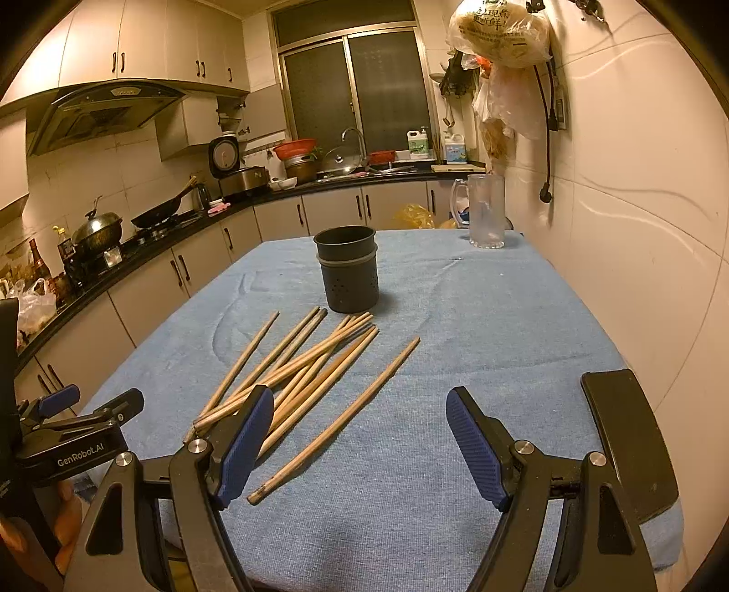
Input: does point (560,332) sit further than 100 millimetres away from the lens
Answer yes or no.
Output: Yes.
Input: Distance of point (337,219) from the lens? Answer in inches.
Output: Close to 62.6 inches.
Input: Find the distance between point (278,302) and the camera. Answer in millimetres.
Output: About 430 millimetres.
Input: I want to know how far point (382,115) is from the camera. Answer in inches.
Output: I'd estimate 67.3 inches.
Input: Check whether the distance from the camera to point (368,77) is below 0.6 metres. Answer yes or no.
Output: No.
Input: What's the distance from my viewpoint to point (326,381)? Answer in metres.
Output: Around 0.263 metres.
